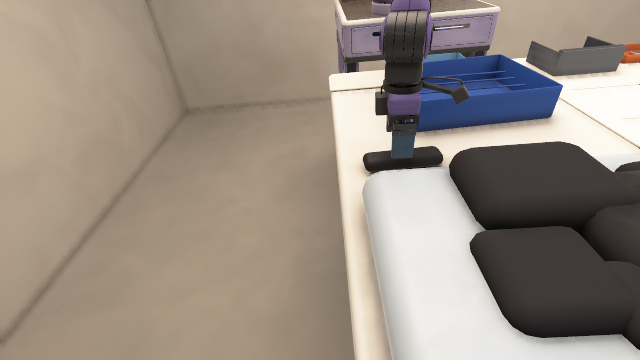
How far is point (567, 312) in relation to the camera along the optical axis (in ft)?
0.94

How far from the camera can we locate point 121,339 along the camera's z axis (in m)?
1.24

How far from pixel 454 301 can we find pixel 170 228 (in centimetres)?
171.1

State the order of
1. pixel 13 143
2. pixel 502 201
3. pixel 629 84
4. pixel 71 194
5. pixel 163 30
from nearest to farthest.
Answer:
pixel 502 201 → pixel 629 84 → pixel 13 143 → pixel 71 194 → pixel 163 30

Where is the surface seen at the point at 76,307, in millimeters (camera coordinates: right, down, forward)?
(-1067, 558, 1372)

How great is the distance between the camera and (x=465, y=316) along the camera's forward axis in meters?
0.31

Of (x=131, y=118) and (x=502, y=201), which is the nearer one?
(x=502, y=201)

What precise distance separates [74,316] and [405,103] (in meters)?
1.61

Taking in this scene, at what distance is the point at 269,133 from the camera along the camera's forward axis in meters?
2.54

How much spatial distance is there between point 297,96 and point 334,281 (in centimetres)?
204.0

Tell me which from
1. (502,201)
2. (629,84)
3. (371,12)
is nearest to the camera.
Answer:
(502,201)

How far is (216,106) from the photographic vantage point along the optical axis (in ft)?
9.92

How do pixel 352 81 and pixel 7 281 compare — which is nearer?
pixel 352 81

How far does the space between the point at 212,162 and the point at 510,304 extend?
218.5cm

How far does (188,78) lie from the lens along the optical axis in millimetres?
2860

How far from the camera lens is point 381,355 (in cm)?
35.4

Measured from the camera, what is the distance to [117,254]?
1606 mm

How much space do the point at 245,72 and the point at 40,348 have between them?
232.6 centimetres

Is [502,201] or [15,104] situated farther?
[15,104]

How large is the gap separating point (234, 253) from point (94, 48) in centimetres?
153.8

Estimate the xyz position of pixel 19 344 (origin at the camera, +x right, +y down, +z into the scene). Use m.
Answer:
(-1.204, 0.659, 1.256)

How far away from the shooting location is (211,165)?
2.22 meters

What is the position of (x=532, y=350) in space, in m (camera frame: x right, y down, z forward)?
(0.190, 0.153, 0.281)
